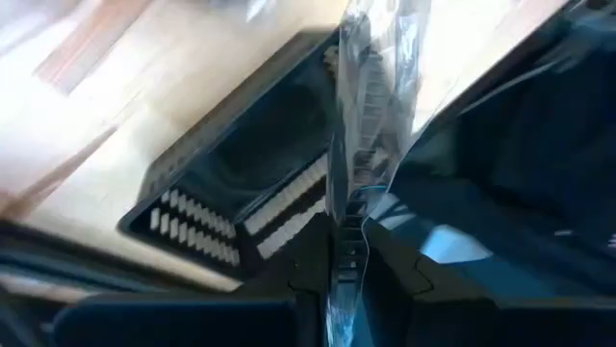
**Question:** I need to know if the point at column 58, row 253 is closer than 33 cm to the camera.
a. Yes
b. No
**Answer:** a

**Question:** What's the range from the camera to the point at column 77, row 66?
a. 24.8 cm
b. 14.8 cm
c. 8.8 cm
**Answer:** b

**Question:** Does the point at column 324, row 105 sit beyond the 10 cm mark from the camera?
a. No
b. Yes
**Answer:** b

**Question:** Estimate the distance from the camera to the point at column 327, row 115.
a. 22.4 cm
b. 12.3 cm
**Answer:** a

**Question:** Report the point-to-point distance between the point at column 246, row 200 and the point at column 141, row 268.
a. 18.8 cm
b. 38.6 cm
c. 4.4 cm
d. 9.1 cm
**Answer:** d

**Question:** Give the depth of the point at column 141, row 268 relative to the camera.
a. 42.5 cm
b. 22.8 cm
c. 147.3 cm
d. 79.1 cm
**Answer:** b

